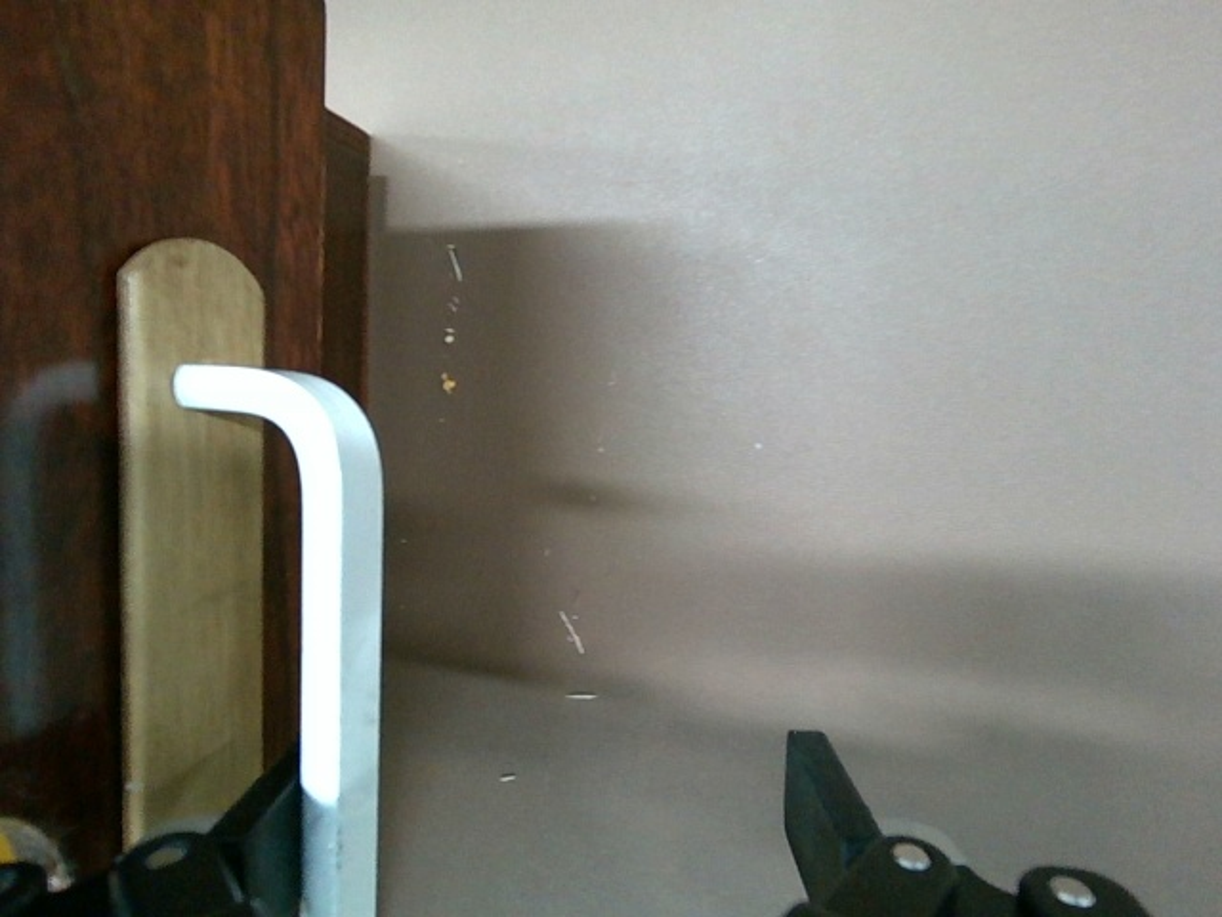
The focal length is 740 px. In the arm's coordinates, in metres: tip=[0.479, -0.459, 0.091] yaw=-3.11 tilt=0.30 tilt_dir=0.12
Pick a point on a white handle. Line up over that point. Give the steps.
White handle: pixel (335, 612)
Spot straight below the gripper: (671, 612)
Error right in the image ≈ -0.023 m
Error up in the image ≈ 0.043 m
Image right, in the arm's axes = (cos(yaw), sin(yaw)) = (cos(-3.11), sin(-3.11)) = (-1.000, -0.032)
Image up, in the arm's axes = (-sin(yaw), cos(yaw)) = (0.032, -1.000)
Move = error right × image right + error up × image up = -0.023 × (-1.000, -0.032) + 0.043 × (0.032, -1.000) = (0.024, -0.042) m
New position = tip + move = (0.479, -0.459) + (0.024, -0.042) = (0.503, -0.501) m
Distance to move = √(0.024² + (-0.042)²) = 0.048 m
Lined up before moving (within 0.02 m)? 0.048 ≥ 0.02, so no
